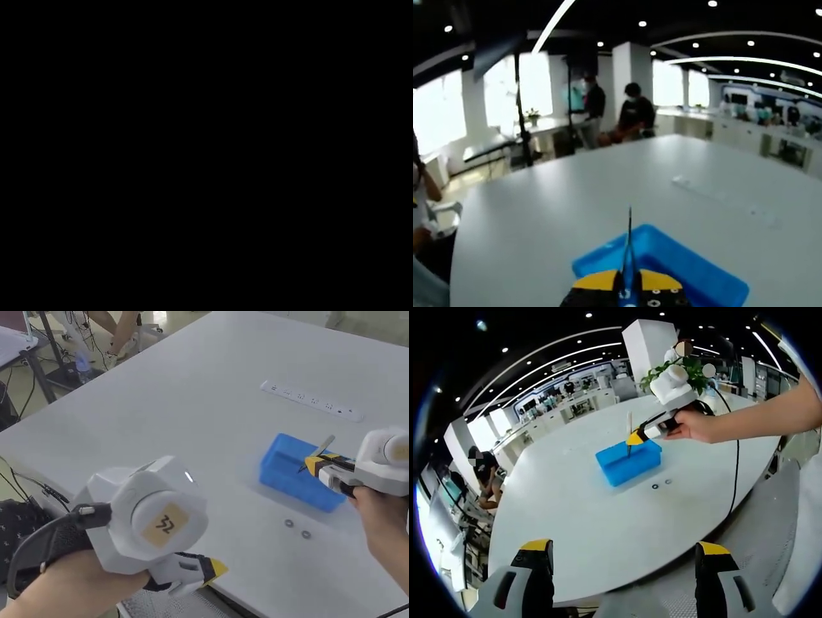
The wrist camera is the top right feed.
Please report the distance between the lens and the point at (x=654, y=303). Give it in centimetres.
5.4 cm

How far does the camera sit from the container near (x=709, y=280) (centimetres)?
15.3 cm

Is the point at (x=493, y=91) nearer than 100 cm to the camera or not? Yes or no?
No

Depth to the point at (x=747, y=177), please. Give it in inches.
19.2 in

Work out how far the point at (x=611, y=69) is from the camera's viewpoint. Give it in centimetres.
458.9 cm

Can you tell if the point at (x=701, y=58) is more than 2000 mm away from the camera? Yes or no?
Yes

